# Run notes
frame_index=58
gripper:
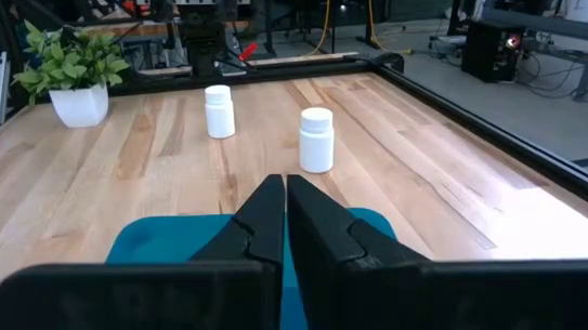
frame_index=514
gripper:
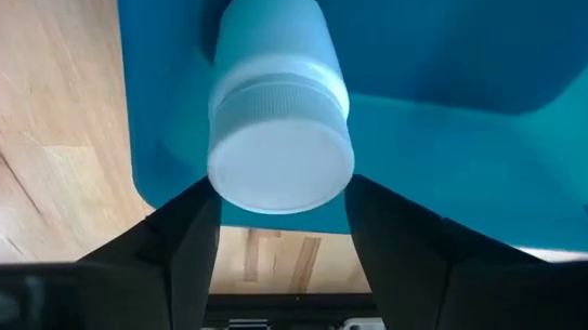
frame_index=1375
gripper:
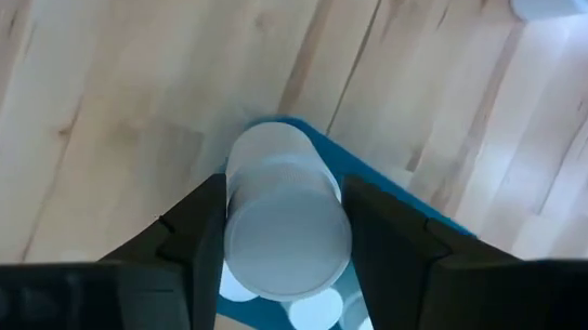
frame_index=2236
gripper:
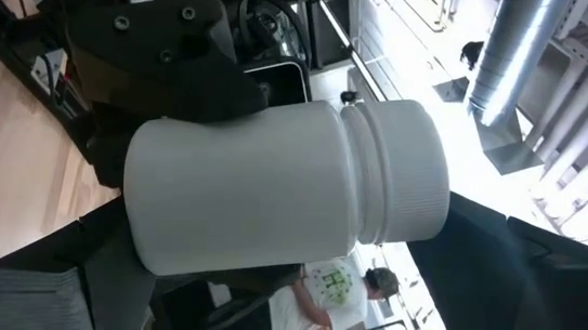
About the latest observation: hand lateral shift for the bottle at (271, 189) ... left 0.3 in
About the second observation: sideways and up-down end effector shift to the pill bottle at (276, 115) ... left 0.2 in, then up 1.3 in
